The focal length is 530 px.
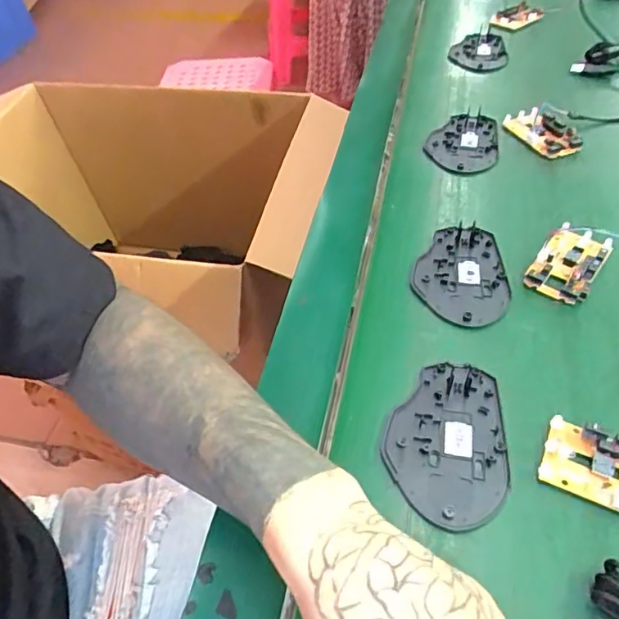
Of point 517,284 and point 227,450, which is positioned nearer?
point 227,450

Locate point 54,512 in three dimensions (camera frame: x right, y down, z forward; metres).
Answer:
(-0.223, 0.177, 0.465)

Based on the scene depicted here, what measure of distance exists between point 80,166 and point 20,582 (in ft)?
2.909

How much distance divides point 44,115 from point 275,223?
1.565 feet

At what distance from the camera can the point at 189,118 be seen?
94.8 centimetres

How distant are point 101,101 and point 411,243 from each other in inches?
30.19

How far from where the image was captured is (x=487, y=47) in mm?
730

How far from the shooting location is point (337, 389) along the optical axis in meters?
0.380

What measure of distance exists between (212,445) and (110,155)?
0.936 m

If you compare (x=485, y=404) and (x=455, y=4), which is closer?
(x=485, y=404)

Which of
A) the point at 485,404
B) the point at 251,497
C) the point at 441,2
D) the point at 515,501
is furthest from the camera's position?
the point at 441,2

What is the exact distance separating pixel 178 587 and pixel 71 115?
2.894 feet

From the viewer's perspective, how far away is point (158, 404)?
286 millimetres

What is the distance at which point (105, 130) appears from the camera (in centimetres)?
101.2

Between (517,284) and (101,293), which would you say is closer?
(101,293)

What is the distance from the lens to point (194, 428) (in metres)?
0.271

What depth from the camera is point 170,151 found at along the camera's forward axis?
3.339 ft

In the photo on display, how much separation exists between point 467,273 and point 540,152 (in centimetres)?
21.4

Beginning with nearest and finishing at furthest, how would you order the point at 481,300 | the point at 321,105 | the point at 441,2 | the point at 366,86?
the point at 481,300 → the point at 366,86 → the point at 321,105 → the point at 441,2

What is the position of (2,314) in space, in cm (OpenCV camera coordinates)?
(-15.2, 0.2, 26.3)

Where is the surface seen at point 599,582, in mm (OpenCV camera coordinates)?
(145, 136, 265)

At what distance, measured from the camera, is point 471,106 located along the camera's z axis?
60.2 cm

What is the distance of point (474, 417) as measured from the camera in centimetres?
33.9
